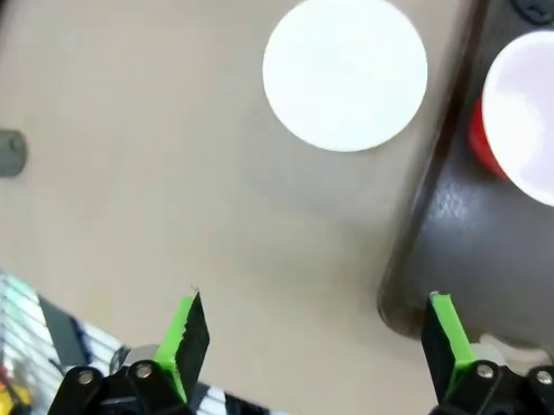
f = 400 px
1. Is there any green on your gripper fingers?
Yes, bright green strips.
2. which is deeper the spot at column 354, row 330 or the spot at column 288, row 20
The spot at column 354, row 330
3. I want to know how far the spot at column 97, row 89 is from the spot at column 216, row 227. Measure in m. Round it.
0.18m
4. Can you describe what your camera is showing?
Two black gripper fingers with green strips reach over a pale surface with a round white object on it, beside a dark tray holding a round item that is white on top and red on the side.
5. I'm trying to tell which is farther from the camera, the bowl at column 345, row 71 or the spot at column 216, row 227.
The spot at column 216, row 227
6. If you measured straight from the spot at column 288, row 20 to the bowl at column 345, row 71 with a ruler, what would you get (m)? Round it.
0.06m
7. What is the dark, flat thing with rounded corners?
It looks like a dark metal tray or baking pan.
